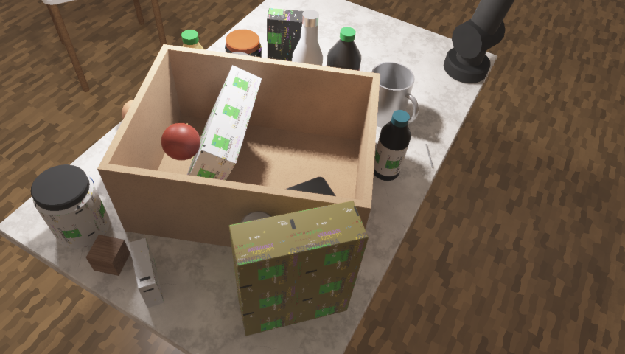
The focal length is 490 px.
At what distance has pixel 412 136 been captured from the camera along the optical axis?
3.359 feet

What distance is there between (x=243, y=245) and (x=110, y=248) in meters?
0.302

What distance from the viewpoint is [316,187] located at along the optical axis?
909 mm

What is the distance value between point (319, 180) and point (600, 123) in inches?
74.79

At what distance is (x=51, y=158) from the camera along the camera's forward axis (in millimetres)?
1925

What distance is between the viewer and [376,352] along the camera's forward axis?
1.530 m

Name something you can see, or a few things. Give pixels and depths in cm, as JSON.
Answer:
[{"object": "box", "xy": [297, 265], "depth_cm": 60.3}, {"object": "bottle", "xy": [392, 147], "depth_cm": 86.9}, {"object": "jar", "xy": [70, 206], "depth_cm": 72.8}]

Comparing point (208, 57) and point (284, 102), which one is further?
point (284, 102)

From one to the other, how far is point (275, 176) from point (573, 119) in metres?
1.876

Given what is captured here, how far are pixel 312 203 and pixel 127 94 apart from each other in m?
1.738

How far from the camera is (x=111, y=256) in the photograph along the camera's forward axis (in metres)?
0.759

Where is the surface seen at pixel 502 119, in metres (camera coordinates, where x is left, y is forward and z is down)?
(-0.872, 2.234, -0.266)

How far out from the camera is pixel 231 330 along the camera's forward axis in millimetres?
742

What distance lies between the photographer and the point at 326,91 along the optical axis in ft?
2.990

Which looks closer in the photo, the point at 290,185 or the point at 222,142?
the point at 222,142

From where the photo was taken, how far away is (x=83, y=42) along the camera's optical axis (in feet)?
7.814

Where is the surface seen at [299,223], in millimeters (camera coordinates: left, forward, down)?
(16, 605, 58)

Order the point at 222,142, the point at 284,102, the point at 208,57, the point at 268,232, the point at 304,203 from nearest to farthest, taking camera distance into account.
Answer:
the point at 268,232, the point at 304,203, the point at 222,142, the point at 208,57, the point at 284,102
